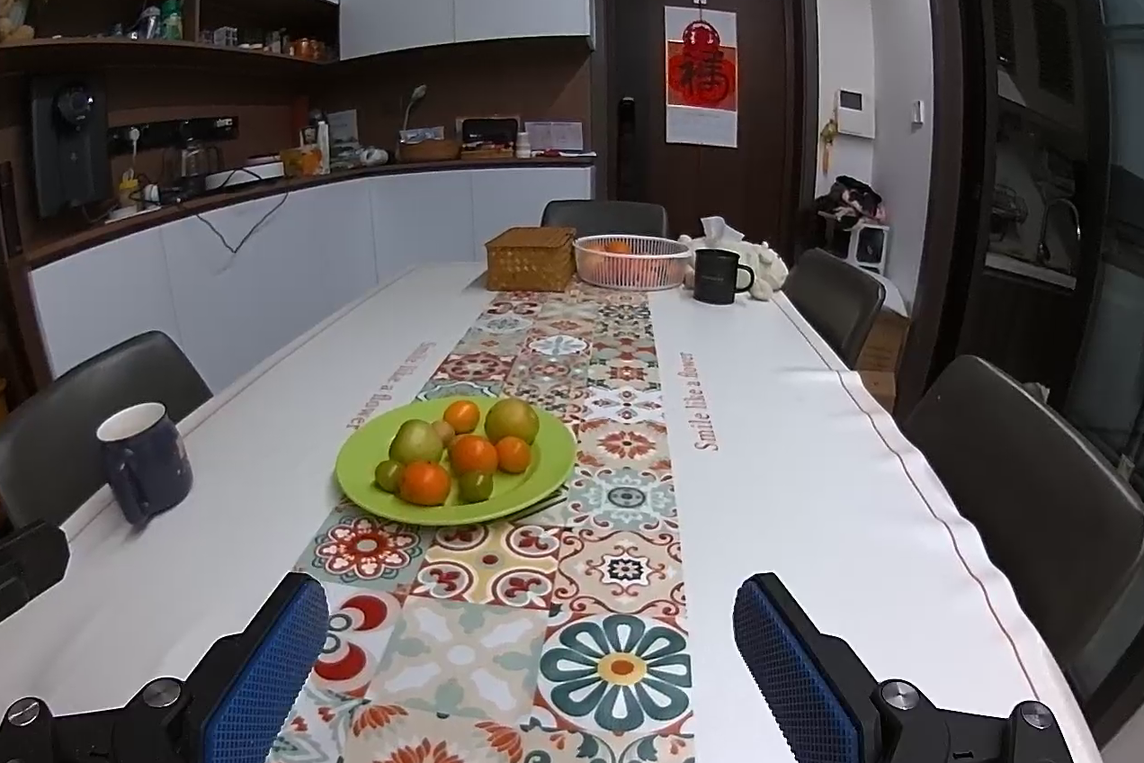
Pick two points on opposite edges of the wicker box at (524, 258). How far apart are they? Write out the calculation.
True size ≈ 16.8 cm
Endpoints: (487, 258), (573, 259)
Size in pixels = sqrt((573 - 487)^2 + (259 - 258)^2) = 86 px
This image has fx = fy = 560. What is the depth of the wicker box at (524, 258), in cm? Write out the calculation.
Distance = focal length * true size / size in pixels = 560 * 16.8 / 86 = 109.4 cm
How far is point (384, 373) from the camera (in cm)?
71.6
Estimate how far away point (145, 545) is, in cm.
39.5
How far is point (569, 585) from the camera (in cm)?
37.2
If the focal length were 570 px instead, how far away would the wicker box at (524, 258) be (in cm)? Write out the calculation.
Distance = focal length * true size / size in pixels = 570 * 16.8 / 86 = 111.3 cm
